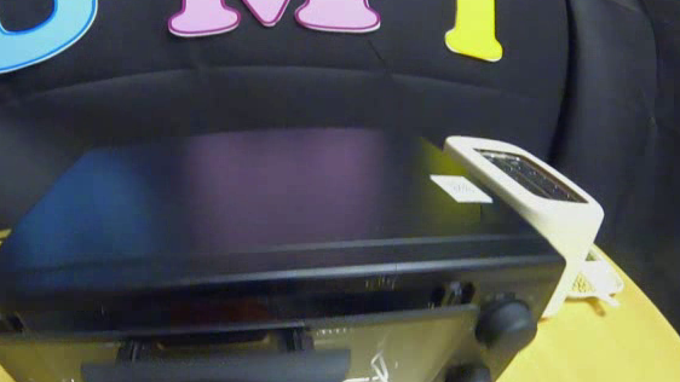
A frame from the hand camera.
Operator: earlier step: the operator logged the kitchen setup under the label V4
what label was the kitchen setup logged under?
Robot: it was logged under V4
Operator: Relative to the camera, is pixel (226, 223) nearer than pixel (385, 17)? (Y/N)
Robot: Y.
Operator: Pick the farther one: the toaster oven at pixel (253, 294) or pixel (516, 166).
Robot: Pixel (516, 166).
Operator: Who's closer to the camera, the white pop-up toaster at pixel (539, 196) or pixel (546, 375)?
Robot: Pixel (546, 375).
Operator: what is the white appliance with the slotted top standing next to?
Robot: it's standing right next to the black oven.
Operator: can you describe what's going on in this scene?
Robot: a black countertop oven with knobs on its front sits on a yellowish table, with a white toaster beside it. behind them hangs a dark cloth decorated with colorful cut-out letters in blue, pink and yellow.
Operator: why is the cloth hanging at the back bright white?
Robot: the cloth at the back isn't white, it's black.
